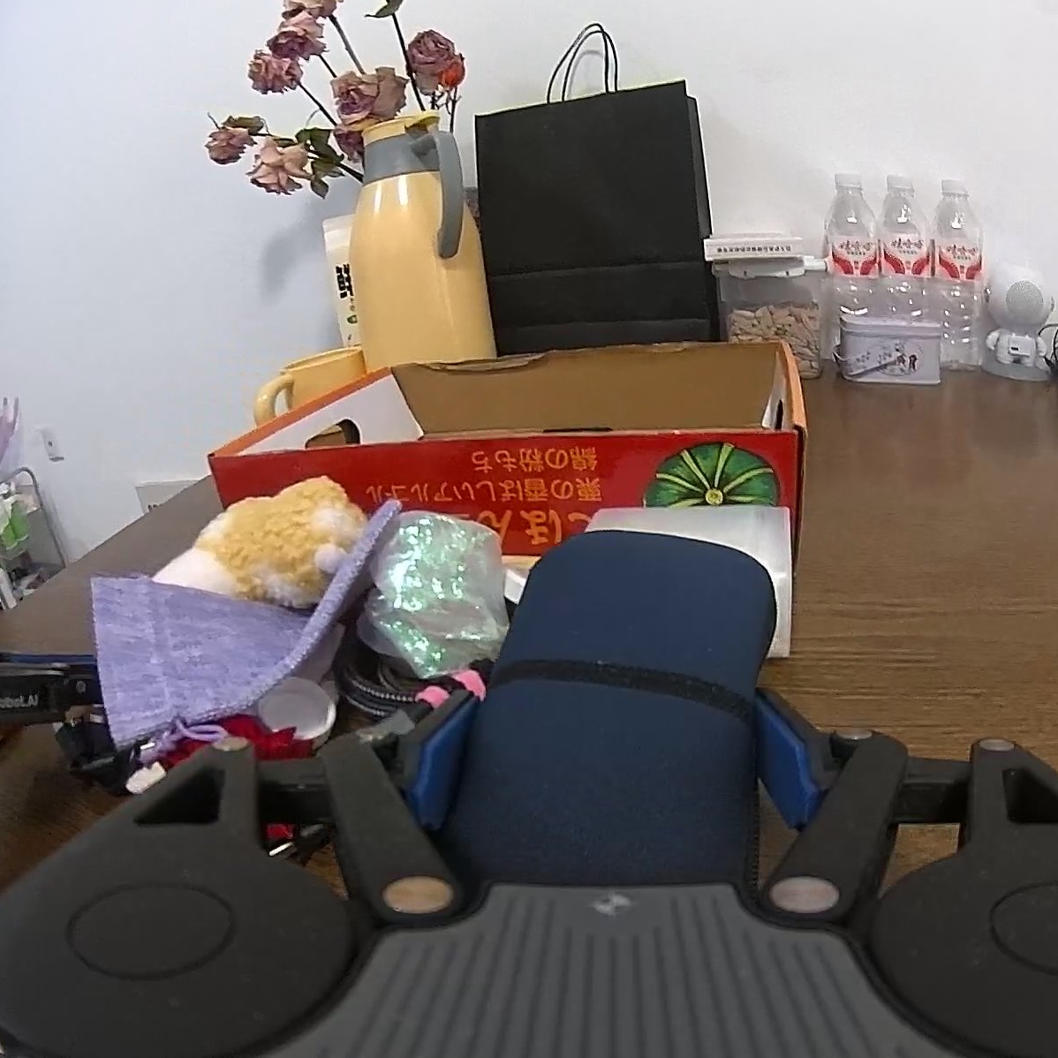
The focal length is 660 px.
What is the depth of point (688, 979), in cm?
4.4
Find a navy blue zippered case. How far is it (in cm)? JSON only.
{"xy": [621, 704], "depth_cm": 12.0}
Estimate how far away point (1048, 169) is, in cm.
56.1
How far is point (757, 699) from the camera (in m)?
0.127
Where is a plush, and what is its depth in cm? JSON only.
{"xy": [278, 540], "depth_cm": 25.3}
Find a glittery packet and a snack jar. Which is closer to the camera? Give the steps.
Glittery packet: at (438, 590), depth: about 22.5 cm
Snack jar: at (767, 306), depth: about 62.8 cm
Comparison: 22.5 < 62.8
Answer: glittery packet
